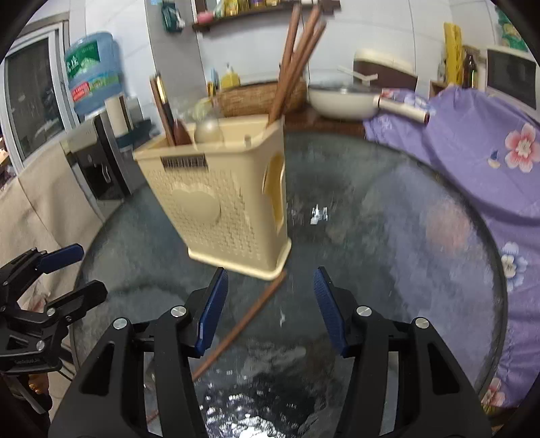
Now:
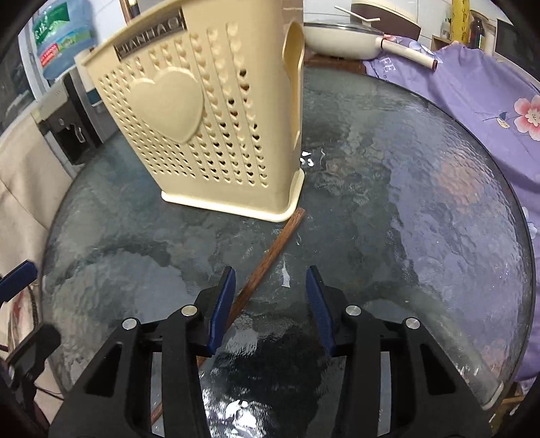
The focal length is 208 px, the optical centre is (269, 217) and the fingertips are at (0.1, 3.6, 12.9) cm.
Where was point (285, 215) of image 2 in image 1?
[274, 275]
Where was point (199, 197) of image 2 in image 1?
[216, 258]
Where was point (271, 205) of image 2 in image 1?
[263, 268]
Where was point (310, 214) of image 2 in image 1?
[292, 274]
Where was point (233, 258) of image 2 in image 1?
[236, 303]
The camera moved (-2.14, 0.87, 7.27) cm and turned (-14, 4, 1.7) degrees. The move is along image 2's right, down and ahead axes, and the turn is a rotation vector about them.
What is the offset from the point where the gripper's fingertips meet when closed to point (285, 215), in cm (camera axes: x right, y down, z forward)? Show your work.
Same point in image 1: (274, 275)
Lens distortion: small
With the camera's turn undone = (274, 275) rotated by (14, -4, -1.7) degrees = (260, 223)
Shift in x = 260 - 285 = -25 px
Pixels from centre = 260 - 269 = -9 px
Depth = (focal length * move right - pixels from centre * move ahead) / shift = (208 * (-2.14) - (-9) * 7.27) / (-25) = (-445.12 - (-65.43)) / (-25) = -379.69 / (-25) = 15.2 cm
Right of the camera = (x - centre x) * depth / focal length = (285 - 269) * 15.2 / 208 = 1.2 cm
Down from the camera = (y - centre y) * depth / focal length = (215 - 217) * 15.2 / 208 = -0.1 cm
Offset = (right, down, depth) - fingertips = (1.2, -0.1, 15.2) - (0.1, 3.6, 12.9) = (1.1, -3.7, 2.3) cm
Between the fingers? no
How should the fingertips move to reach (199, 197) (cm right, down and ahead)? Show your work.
Same point in image 1: (216, 258)
Lens distortion: too large to triangulate
Depth by eye ~ 17.2 cm
Right of the camera ~ -6.0 cm
Down from the camera ~ -1.7 cm
Offset = (right, down, depth) - fingertips = (-6.0, -1.7, 17.2) - (0.1, 3.6, 12.9) = (-6.1, -5.3, 4.3) cm
Between the fingers? no
